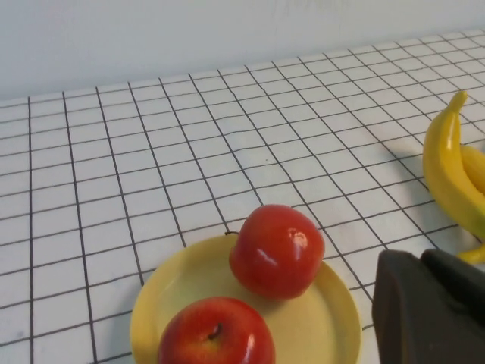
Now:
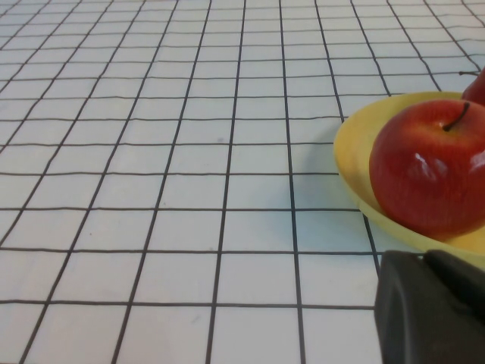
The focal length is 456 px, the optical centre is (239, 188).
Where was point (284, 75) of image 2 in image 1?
[80, 225]
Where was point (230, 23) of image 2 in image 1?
[17, 156]
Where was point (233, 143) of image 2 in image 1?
[34, 336]
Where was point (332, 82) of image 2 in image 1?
[128, 226]
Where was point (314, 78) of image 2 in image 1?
[111, 223]
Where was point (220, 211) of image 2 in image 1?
out of view
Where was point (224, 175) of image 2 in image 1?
out of view
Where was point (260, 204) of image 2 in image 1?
out of view
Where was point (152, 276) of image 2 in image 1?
out of view
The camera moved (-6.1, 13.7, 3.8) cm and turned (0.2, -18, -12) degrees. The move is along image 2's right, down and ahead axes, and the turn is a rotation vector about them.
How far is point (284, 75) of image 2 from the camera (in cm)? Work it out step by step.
In image 1: (80, 225)
Lens distortion: small
Corrected for the turn = (80, 225) rotated by (-0.2, 18, 12) degrees = (224, 207)
Disparity in y = 207 − 75 = 132 px
Pixels from centre = 207 − 188 = 19 px
Depth = (focal length × move down − pixels from centre × move ahead) / disparity = (456 × 13.7 − 19 × 3.8) / 132 = (6247.2 − 72.2) / 132 = 6175 / 132 = 46.8 cm
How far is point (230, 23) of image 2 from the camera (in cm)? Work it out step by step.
In image 1: (17, 156)
Lens distortion: small
Corrected for the turn = (17, 156) rotated by (-0.2, 18, 12) degrees = (184, 133)
Disparity in y = 133 − 23 = 110 px
Pixels from centre = 133 − 188 = -55 px
Depth = (focal length × move down − pixels from centre × move ahead) / disparity = (456 × 13.7 − (-55) × 3.8) / 110 = (6247.2 − (-209)) / 110 = 6456.2 / 110 = 58.7 cm
